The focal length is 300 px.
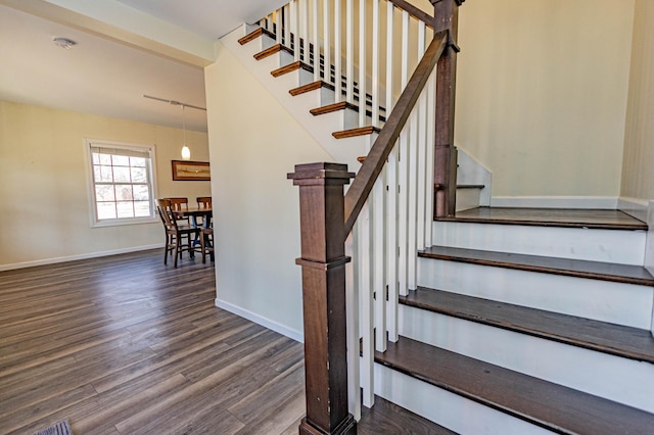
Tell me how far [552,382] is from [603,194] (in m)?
1.69

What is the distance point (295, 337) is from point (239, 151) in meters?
1.62

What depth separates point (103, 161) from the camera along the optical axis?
5453 mm

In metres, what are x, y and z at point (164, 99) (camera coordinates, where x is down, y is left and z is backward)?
(-1.75, 2.41, -4.38)

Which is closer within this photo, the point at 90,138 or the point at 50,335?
the point at 50,335

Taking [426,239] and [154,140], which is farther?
[154,140]

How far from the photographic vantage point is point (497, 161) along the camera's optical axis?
2463 millimetres

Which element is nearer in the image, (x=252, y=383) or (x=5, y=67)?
(x=252, y=383)

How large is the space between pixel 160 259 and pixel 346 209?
16.9 ft

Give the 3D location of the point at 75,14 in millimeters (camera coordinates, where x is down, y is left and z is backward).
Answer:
(-1277, 1586, -1863)

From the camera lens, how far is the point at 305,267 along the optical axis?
0.89 metres

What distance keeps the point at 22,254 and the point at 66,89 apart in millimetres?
2738

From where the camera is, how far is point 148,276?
4102 millimetres

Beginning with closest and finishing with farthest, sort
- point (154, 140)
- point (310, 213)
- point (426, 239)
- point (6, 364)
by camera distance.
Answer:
point (310, 213) → point (426, 239) → point (6, 364) → point (154, 140)

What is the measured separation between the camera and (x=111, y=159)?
219 inches

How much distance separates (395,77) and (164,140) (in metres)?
5.29

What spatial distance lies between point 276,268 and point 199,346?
80 cm

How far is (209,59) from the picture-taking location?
2.61 metres

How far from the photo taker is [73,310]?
2.92 m

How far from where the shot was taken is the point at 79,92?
4008mm

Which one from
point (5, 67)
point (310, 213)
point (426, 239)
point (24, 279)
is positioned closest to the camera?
point (310, 213)

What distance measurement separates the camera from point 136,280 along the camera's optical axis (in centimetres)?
391

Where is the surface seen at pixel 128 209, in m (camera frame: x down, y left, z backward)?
(-0.15, 3.88, -5.78)
